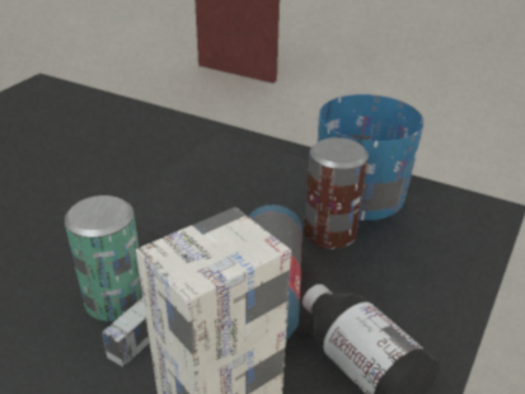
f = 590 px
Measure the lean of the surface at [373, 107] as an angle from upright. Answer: About 1°
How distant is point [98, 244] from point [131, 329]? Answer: About 8.8 centimetres
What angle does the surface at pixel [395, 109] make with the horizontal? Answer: About 89°
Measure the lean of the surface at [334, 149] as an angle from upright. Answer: About 90°
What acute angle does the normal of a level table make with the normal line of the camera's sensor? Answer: About 56°
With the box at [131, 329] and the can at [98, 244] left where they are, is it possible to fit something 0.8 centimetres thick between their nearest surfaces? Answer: Yes
